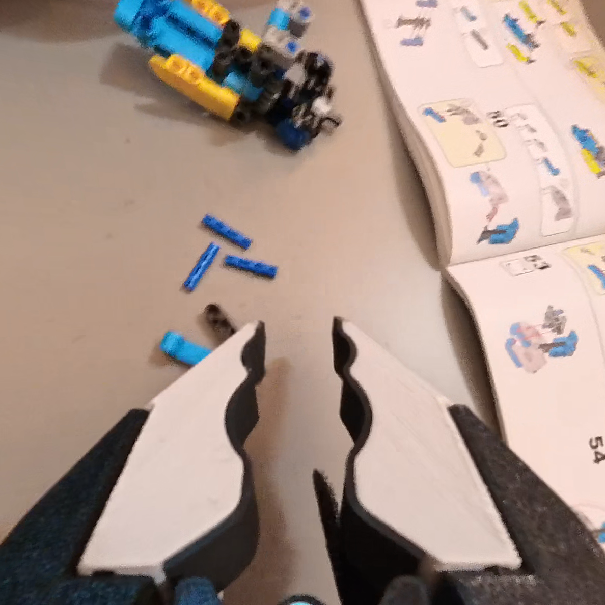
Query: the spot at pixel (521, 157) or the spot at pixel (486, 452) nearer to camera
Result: I'd say the spot at pixel (486, 452).
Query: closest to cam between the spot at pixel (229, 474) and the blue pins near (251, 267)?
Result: The spot at pixel (229, 474) is nearer.
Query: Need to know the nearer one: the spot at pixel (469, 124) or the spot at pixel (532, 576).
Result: The spot at pixel (532, 576) is closer to the camera.
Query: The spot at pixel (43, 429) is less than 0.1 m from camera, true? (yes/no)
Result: No.
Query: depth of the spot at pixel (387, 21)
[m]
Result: It's about 0.244 m away.
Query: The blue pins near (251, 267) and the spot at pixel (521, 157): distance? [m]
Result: Looks like 0.138 m.
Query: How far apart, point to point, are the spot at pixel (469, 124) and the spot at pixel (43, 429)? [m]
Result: I get 0.237 m.
